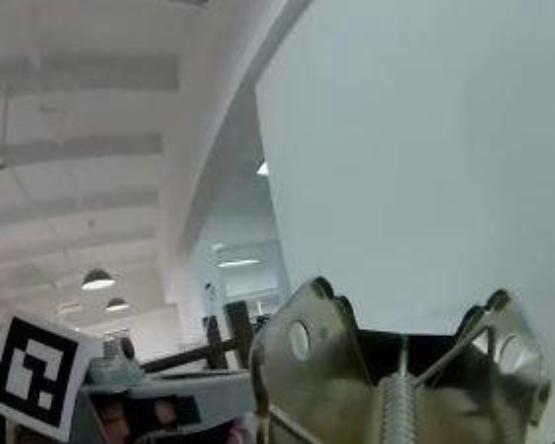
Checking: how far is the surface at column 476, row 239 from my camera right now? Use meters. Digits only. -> 0.452
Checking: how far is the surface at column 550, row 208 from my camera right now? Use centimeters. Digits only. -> 33.0
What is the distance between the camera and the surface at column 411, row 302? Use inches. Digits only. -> 23.5
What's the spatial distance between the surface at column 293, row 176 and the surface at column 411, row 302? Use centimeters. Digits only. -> 64.8
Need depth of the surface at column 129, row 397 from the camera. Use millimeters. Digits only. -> 167
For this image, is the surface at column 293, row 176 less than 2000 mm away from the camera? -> yes
